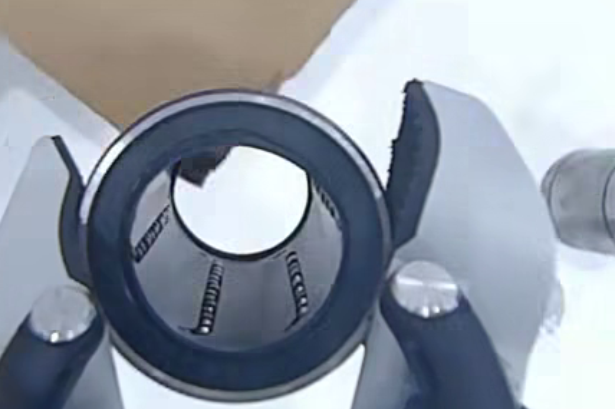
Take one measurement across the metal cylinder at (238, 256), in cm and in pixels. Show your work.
Physical size ≈ 4.7 cm
Endpoints: (238, 91), (238, 401)
Size in the image = 401 − 91 = 310 px
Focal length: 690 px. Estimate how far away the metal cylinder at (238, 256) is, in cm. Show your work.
Depth = focal length × physical size / size in the image = 690 × 4.7 / 310 = 10.5 cm
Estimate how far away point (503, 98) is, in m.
0.349
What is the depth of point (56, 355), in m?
0.085
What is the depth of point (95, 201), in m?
0.103
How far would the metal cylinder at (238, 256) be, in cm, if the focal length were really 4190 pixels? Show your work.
Depth = focal length × physical size / size in the image = 4190 × 4.7 / 310 = 63.5 cm
